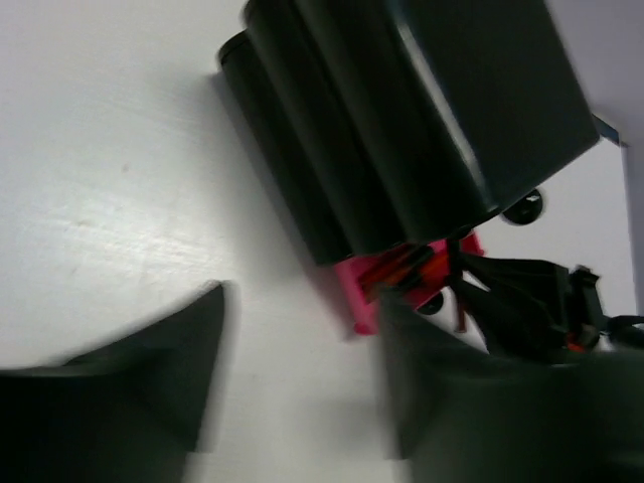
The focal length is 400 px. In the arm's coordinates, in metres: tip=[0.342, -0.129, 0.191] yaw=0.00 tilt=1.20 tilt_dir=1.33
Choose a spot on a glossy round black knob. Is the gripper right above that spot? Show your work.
Glossy round black knob: pixel (526, 210)
Where the gripper would land: (187, 317)
Offset right in the picture ≈ 0.182 m
Offset up in the picture ≈ 0.068 m
Picture right, in the arm's axes = (cos(yaw), sin(yaw)) = (cos(0.00), sin(0.00)) = (1.000, 0.000)
Picture up, in the arm's axes = (-sin(yaw), cos(yaw)) = (0.000, 1.000)
Move = offset right * picture right + offset up * picture up = 0.182 * (1.000, 0.000) + 0.068 * (0.000, 1.000) = (0.182, 0.068) m
New position = tip + move = (0.342, -0.129) + (0.182, 0.068) = (0.524, -0.061) m
Distance to move = sqrt(0.182^2 + 0.068^2) = 0.194 m
Lined up (within 0.02 m)? 0.194 >= 0.02, so no
